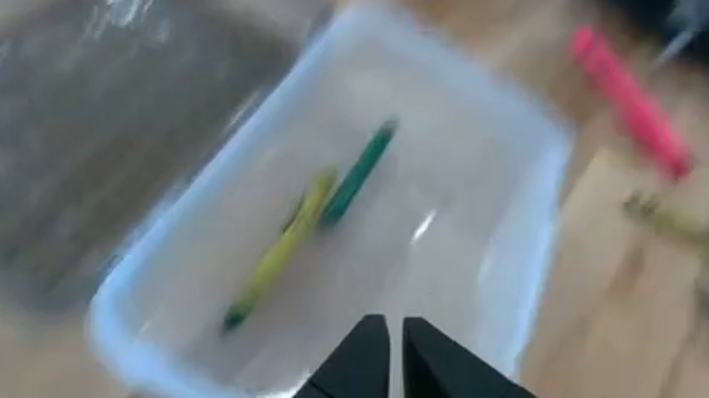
is the yellow pencil at (280, 249) more right than the gripper fingers
(Y/N) N.
Estimate the gripper-frame move that brings the fingertips to the green pencil at (361, 173). Use millimetres. 7 mm to the left, 5 mm up and 154 mm forward.
how far forward along the gripper's axis is the yellow pencil at (280, 249) relative to the finger tips
Use millimetres. 110 mm.
